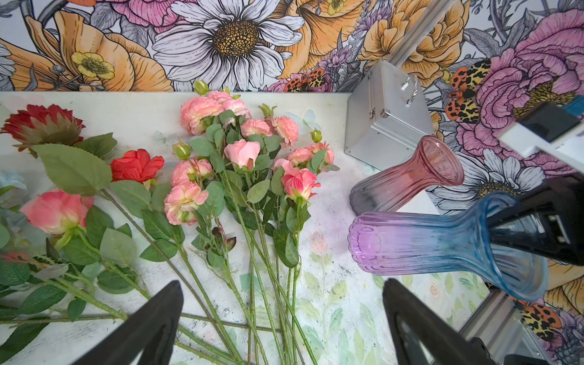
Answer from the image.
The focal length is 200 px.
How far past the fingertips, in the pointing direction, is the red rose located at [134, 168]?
Roughly 24.0 centimetres ahead of the tips.
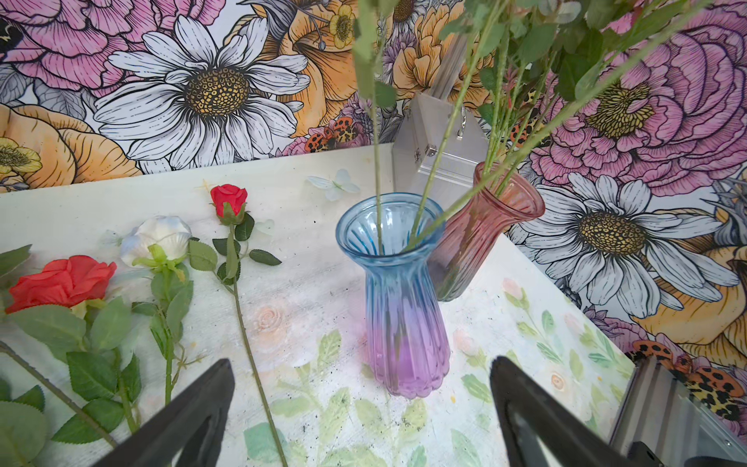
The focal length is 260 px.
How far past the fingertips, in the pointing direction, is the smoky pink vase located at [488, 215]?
Roughly 24.3 centimetres ahead of the tips.
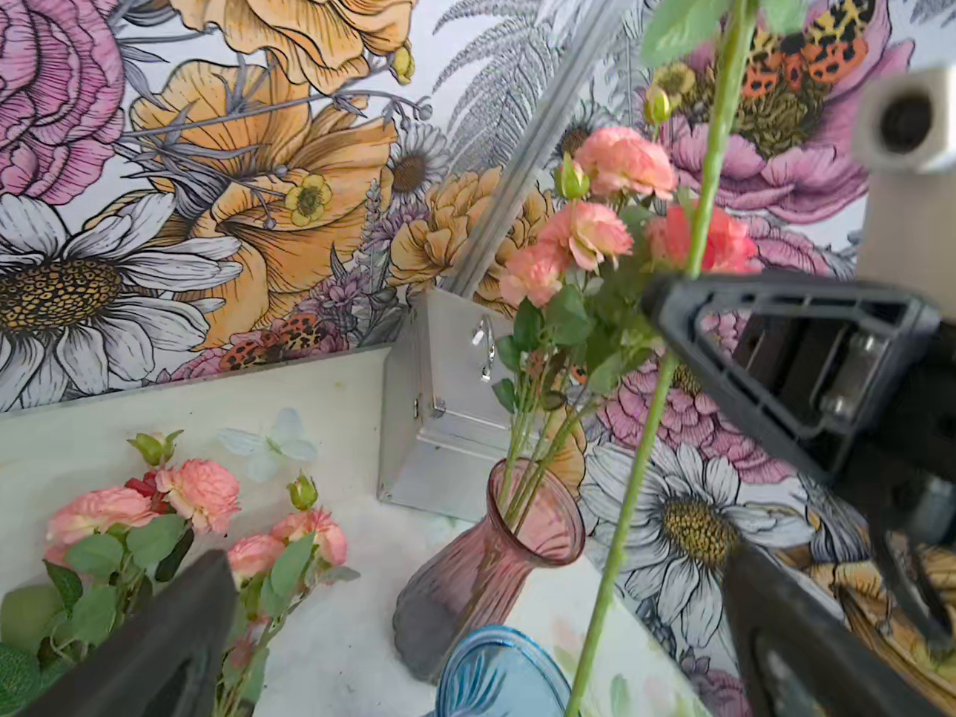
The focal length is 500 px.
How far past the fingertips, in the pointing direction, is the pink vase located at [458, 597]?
Roughly 24.0 centimetres ahead of the tips.
